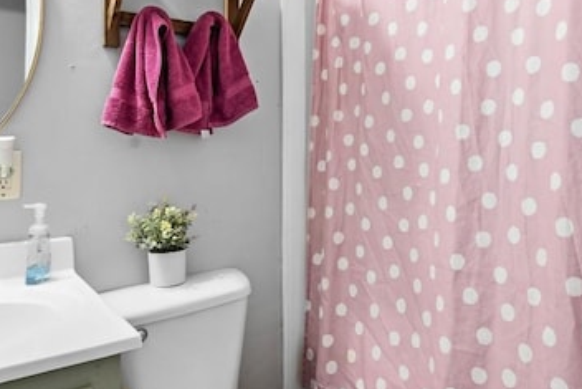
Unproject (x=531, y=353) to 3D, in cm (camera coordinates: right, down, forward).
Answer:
(48, 32, 102)

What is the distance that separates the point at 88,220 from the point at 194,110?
0.39 metres

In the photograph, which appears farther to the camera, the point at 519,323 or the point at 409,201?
the point at 409,201

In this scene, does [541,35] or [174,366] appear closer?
[541,35]

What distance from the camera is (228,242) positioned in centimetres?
158

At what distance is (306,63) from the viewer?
5.35 feet

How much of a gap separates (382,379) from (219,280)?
520mm

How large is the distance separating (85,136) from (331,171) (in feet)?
2.27

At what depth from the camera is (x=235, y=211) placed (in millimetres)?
1580

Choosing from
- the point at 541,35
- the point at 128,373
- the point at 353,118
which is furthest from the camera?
the point at 353,118

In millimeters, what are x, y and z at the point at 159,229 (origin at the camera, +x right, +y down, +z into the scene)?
(-334, 84, 1349)

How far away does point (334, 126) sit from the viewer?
5.02 feet

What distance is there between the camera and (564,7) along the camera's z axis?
2.93 ft

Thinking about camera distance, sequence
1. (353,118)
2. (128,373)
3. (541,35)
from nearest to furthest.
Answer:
1. (541,35)
2. (128,373)
3. (353,118)

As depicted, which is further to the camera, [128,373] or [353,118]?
[353,118]

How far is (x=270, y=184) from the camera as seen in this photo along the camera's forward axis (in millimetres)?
1635

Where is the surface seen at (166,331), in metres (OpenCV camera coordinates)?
(-0.29, 0.32, 1.28)

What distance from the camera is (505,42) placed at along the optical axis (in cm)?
102

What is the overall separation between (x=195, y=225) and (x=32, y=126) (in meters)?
0.50

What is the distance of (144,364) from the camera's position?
4.13 ft

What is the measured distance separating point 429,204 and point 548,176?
13.2 inches

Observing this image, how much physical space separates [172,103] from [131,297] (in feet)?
1.62

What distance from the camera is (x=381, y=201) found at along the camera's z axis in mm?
1395
